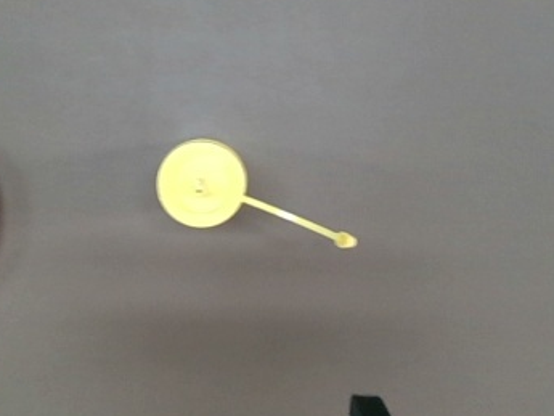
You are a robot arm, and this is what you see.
The surface at (309, 126) appears at a camera distance of 23.5 inches.
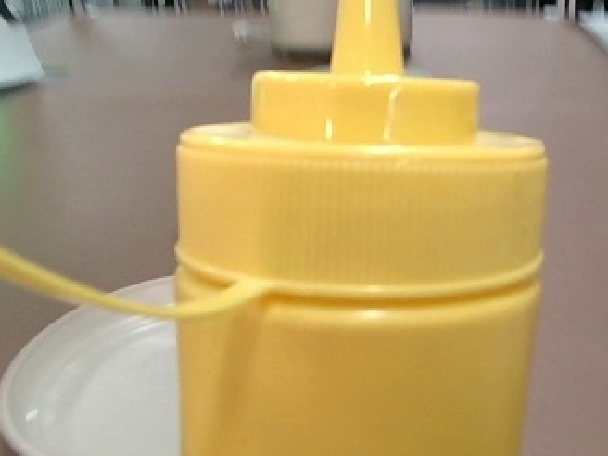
The surface at (132, 76) appears at a camera distance of 46.2 inches.
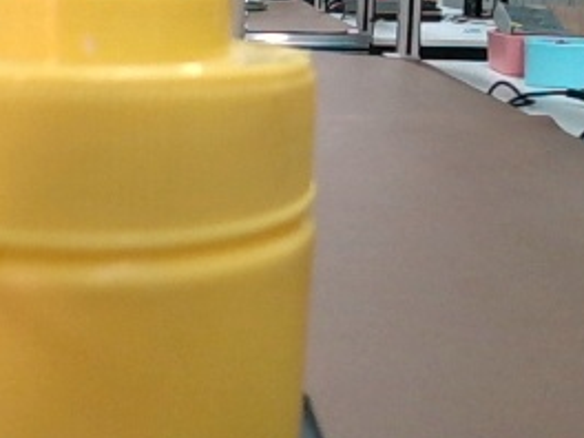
The surface at (140, 352) appears at a camera distance of 3.8 inches.
